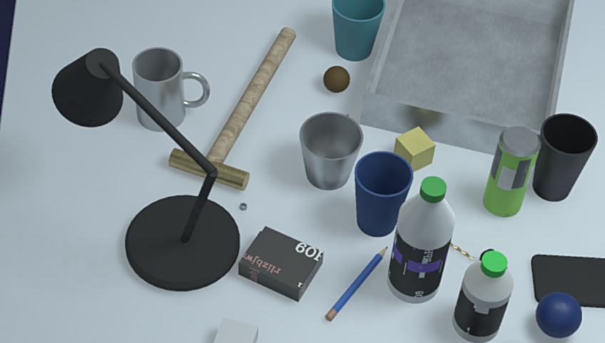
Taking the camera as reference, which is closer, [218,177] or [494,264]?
[494,264]

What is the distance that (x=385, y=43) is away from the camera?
1.624 m

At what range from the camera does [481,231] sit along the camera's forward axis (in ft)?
4.869

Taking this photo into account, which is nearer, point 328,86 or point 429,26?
point 328,86

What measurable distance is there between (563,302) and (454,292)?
0.142 metres

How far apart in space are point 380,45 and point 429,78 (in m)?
0.099

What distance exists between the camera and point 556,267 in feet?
4.729

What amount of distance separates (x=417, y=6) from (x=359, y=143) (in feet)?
1.223

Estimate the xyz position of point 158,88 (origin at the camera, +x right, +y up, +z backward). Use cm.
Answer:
(-19.6, 11.2, -150.3)

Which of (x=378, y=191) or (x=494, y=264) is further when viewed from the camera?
(x=378, y=191)

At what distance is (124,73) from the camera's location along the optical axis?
1.641 metres

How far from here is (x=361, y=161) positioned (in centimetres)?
142.2

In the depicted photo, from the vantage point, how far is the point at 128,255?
55.72 inches

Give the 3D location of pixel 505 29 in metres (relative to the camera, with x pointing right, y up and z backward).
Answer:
(0.318, 0.222, -1.735)

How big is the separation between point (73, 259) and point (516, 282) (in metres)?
0.572

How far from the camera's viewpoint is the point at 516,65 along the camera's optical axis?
5.527 feet

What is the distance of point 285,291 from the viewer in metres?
1.394
